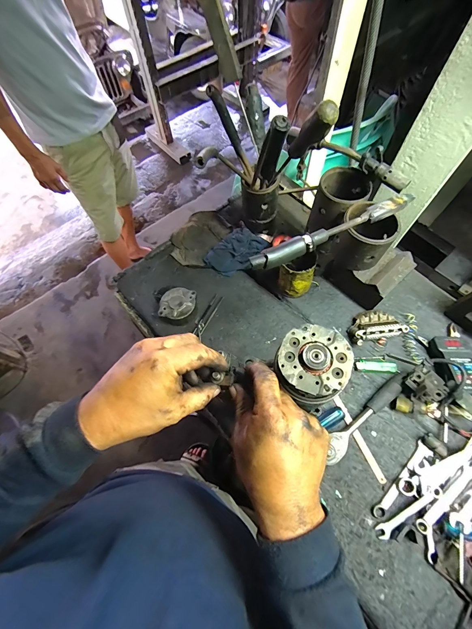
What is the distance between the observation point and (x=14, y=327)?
1.528 m

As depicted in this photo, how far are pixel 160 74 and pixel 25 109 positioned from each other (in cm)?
173.9

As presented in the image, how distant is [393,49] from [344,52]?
5.545 ft

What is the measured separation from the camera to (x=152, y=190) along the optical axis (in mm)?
2316

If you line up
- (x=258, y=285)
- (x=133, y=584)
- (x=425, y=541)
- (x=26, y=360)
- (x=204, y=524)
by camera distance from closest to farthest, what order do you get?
(x=133, y=584)
(x=204, y=524)
(x=425, y=541)
(x=258, y=285)
(x=26, y=360)

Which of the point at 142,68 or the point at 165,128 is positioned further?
the point at 165,128

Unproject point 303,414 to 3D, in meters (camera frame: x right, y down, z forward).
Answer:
(0.062, 0.092, 0.254)

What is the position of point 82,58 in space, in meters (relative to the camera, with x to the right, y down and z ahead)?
(-0.482, -0.808, 0.866)

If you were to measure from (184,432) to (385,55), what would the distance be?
2308 mm

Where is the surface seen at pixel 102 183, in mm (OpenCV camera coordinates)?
(-534, -525, 1102)

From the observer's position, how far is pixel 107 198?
1.144m

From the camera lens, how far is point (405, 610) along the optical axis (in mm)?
416

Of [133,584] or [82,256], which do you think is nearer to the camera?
[133,584]

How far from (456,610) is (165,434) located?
1.079 m

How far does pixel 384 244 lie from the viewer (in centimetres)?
43.2

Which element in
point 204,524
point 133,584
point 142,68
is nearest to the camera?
point 133,584

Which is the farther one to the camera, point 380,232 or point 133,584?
point 380,232

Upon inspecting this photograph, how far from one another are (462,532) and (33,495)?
1.918 ft

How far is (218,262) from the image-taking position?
684mm

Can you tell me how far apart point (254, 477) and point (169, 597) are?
0.106 metres

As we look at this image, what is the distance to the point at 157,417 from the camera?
25.5cm

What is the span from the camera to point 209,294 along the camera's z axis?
66.5 cm

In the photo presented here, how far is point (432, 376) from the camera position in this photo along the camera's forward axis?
511mm
